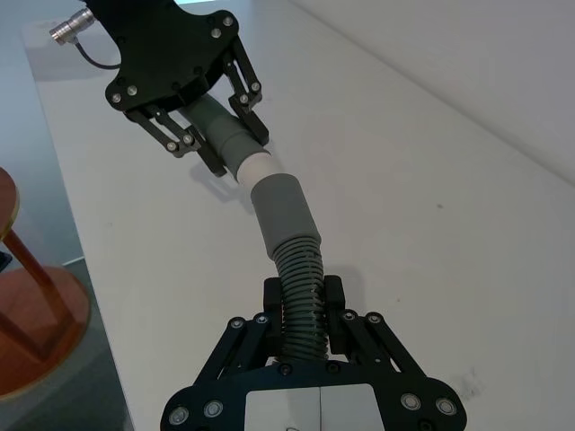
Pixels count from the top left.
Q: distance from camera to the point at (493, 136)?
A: 0.421m
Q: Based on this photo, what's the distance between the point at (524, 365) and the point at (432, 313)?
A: 0.075m
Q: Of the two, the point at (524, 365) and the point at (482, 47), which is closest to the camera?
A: the point at (524, 365)
